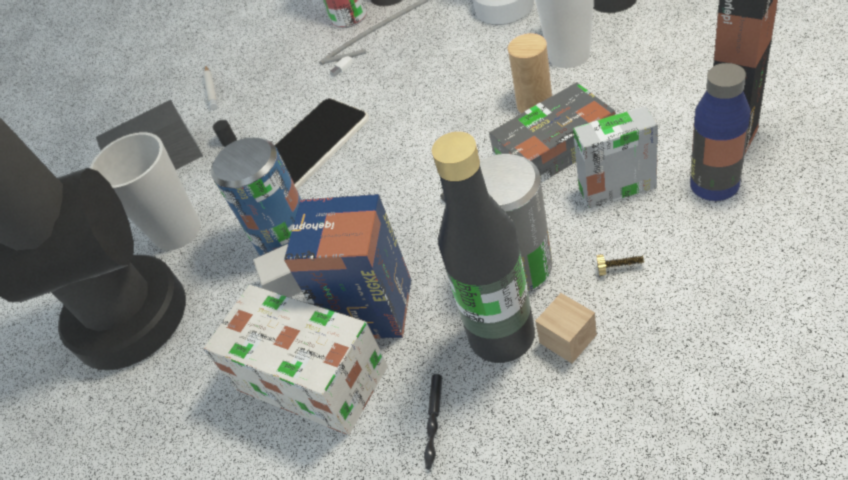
[request] What's the as-the-crow-flies distance from the cylinder at [529, 70] to the box at [298, 357]?
(A) 59.4 centimeters (B) 39.1 centimeters
[reply] B
[request] Depth reading at the cylinder at [529, 70]?
(A) 79.9 centimeters (B) 164.7 centimeters
[reply] A
[request] Given 100 centimeters, is the box at [298, 357] nearer the camera than that?
(A) No (B) Yes
[reply] B
[request] I need to know: is the surface at [718, 125] over 38 centimeters from the camera?
(A) No (B) Yes
[reply] B
[request] what is the distance from camera to the surface at [546, 92] minus the distance to the surface at [289, 474]
(A) 19.3 centimeters (B) 28.1 centimeters
[reply] A
[request] camera to the surface at [32, 306] distance pls
(A) 173.1 centimeters (B) 82.9 centimeters
[reply] B
[request] Between the surface at [546, 92] and the surface at [289, 474], what's the distance?
(A) 26.2 centimeters (B) 47.4 centimeters
[reply] B
[request] which one is more distant the surface at [459, 284] or the surface at [134, 283]
(A) the surface at [134, 283] (B) the surface at [459, 284]
[reply] A
